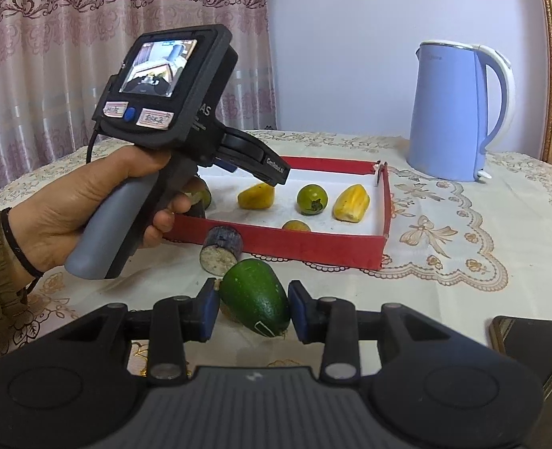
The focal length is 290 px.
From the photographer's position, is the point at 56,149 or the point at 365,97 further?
the point at 365,97

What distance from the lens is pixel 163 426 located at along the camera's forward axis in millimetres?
41

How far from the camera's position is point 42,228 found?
159mm

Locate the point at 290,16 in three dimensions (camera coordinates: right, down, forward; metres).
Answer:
(0.090, -0.976, 1.157)

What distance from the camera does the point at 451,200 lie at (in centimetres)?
37.2

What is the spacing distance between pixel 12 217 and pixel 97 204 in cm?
7.0

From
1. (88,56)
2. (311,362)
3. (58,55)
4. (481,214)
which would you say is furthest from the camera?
(88,56)

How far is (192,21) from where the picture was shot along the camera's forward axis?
99.2 centimetres

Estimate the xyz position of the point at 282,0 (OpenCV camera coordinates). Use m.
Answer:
(0.056, -1.069, 1.135)

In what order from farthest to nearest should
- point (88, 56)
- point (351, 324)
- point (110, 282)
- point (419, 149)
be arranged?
point (88, 56) > point (419, 149) > point (110, 282) > point (351, 324)

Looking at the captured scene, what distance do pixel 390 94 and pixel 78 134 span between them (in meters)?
1.214

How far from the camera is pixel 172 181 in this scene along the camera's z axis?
0.668 ft

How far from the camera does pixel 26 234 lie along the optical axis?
0.503 ft

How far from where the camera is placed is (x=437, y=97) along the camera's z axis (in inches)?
16.01

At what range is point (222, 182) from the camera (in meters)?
0.435

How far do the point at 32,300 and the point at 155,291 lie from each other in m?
0.125

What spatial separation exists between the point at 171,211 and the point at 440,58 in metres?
0.459

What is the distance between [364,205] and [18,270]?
341 mm

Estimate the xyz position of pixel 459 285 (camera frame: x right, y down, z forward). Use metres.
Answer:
(0.164, 0.055, 0.225)

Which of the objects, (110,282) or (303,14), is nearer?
(110,282)

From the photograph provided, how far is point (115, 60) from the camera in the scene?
2.847 ft

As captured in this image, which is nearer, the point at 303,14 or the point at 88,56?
the point at 88,56

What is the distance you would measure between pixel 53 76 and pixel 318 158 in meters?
0.965
